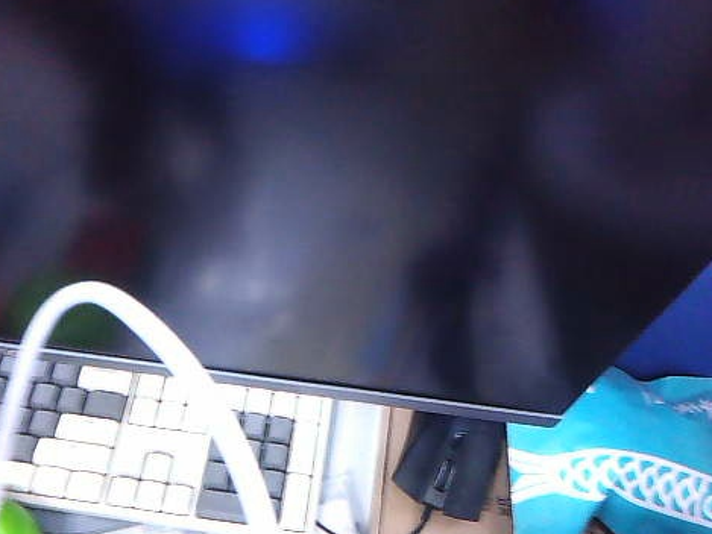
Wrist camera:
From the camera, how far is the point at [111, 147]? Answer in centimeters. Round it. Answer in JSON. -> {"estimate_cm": 24}
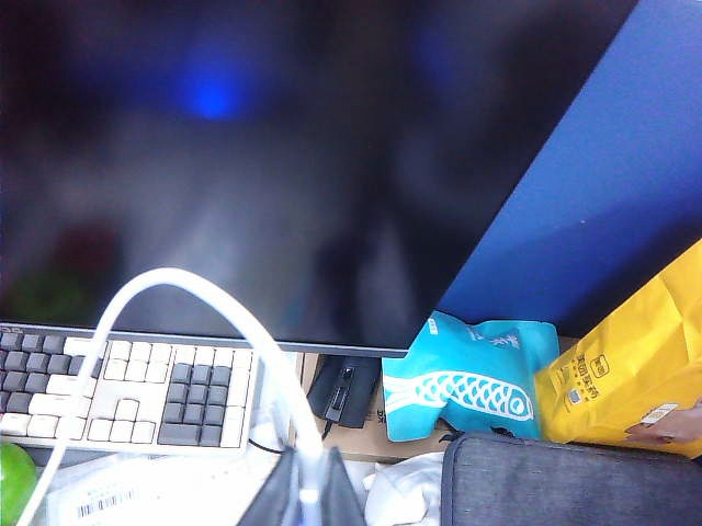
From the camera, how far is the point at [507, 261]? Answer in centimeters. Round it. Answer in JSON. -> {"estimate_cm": 53}
